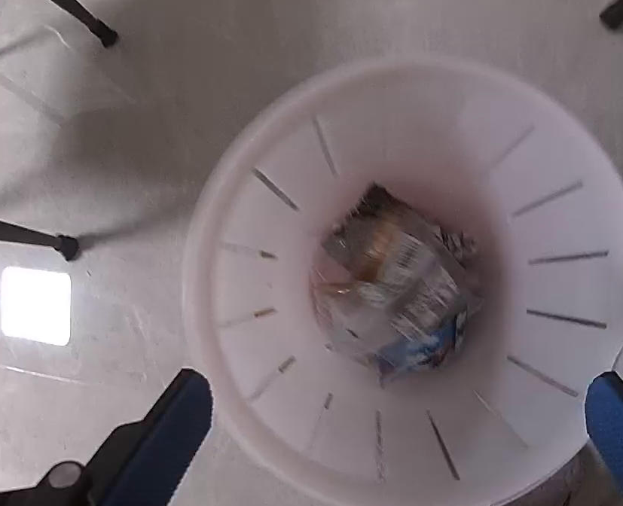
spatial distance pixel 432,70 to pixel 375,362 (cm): 26.1
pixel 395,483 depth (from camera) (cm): 25.5
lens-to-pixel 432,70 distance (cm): 23.2
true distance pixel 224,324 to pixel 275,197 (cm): 8.9
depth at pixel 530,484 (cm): 21.3
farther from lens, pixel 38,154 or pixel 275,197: pixel 38,154
